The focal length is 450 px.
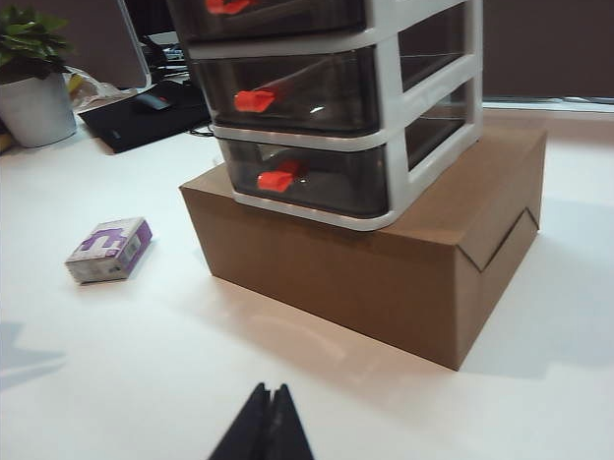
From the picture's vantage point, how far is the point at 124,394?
307 millimetres

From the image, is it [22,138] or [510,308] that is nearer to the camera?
[510,308]

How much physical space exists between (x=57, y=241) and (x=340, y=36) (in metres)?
0.461

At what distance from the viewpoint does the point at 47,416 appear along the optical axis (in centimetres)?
30.3

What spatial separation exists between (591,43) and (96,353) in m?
0.633

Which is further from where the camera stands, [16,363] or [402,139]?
[16,363]

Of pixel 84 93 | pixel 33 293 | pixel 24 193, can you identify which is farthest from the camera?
pixel 84 93

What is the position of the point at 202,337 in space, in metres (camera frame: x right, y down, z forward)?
(-0.079, 0.082, 0.342)

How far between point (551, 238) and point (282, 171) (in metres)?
0.236

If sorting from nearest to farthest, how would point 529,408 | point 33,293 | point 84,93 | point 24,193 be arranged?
point 529,408, point 33,293, point 24,193, point 84,93

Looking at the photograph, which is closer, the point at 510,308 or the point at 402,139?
the point at 402,139

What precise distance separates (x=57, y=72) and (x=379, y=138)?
89.1cm

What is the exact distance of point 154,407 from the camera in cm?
29.2

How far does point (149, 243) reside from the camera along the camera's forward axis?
0.487 m

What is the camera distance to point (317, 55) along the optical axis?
227 millimetres

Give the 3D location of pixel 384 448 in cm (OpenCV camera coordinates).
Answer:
(4.1, 11.6, 23.8)

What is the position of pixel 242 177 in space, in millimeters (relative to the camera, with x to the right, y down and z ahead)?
(-45, -37, 312)

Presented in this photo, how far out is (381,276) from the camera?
10.68 inches

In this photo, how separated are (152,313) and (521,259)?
30.3cm

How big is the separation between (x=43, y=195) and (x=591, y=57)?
78.2 centimetres

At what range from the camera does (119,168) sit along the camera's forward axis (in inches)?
28.90

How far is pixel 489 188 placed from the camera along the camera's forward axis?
0.898ft

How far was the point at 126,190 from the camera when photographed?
64.3 centimetres
